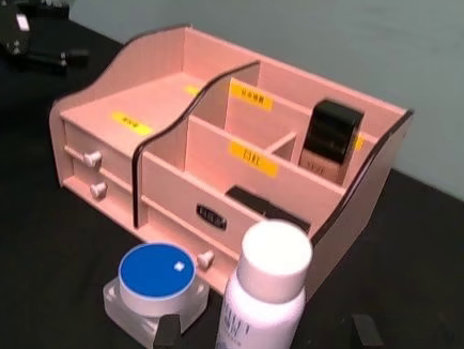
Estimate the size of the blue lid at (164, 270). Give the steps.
Actual size ~ 5.3 cm
Opposite edges: (119, 270), (195, 270)
Size in pixels = 195 - 119 = 76 px
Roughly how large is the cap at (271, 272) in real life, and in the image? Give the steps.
Actual size ~ 4.1 cm
Opposite edges: (264, 301), (284, 221)
Size in pixels = sqrt((284 - 264)**2 + (301 - 221)**2) = 82 px
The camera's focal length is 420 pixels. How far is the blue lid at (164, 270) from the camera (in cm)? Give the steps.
Depth = focal length * actual size / size in pixels = 420 * 5.3 / 76 = 29.3 cm
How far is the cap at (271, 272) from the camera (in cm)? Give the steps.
Depth = focal length * actual size / size in pixels = 420 * 4.1 / 82 = 21.0 cm
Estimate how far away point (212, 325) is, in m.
0.332
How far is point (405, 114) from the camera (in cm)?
37.2
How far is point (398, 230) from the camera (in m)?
0.459
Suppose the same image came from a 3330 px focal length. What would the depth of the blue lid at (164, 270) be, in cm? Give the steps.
Depth = focal length * actual size / size in pixels = 3330 * 5.3 / 76 = 232.2 cm
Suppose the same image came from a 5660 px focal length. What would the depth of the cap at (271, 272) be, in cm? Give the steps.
Depth = focal length * actual size / size in pixels = 5660 * 4.1 / 82 = 283.0 cm
